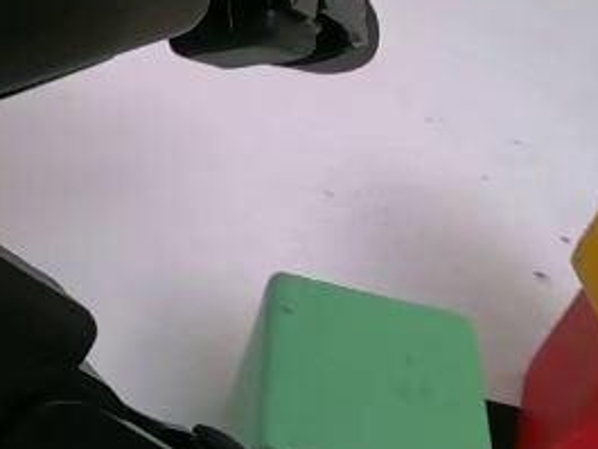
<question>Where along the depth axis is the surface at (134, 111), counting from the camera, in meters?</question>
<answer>0.313 meters</answer>
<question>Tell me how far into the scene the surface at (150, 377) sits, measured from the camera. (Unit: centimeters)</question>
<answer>24.1 centimeters</answer>
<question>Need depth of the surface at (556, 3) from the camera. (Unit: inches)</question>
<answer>17.7 inches</answer>
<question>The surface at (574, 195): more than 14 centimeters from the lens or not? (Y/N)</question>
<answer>Y</answer>
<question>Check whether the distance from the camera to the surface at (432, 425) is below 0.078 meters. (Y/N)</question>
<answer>N</answer>
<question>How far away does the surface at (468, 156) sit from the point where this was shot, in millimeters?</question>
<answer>352 millimeters</answer>
